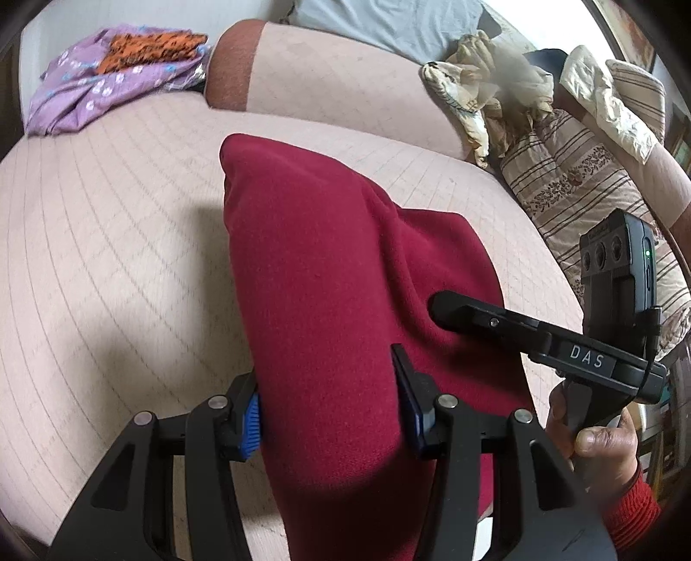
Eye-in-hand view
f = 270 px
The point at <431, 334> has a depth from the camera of 12.5 centimetres.
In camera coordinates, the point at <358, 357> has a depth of 8.2 centimetres.
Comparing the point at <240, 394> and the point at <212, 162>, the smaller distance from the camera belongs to the point at <240, 394>.
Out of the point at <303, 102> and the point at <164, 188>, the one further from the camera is the point at <303, 102>.
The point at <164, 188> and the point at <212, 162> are 8.0 centimetres apart.
